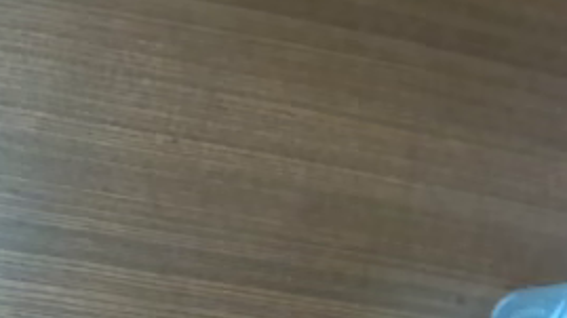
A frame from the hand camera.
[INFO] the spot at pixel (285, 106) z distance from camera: 357 millimetres.
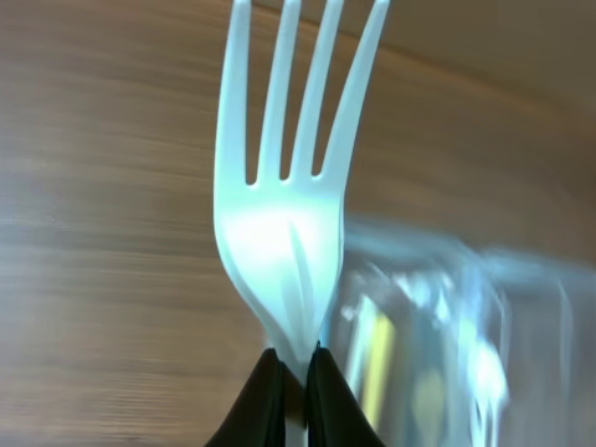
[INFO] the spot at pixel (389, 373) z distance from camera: 362 millimetres.
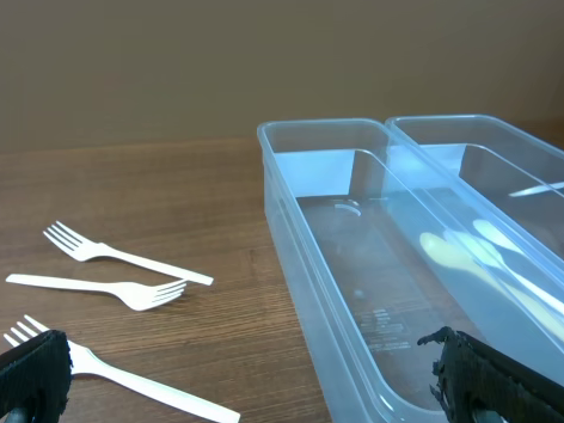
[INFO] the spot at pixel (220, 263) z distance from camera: 359 millimetres.
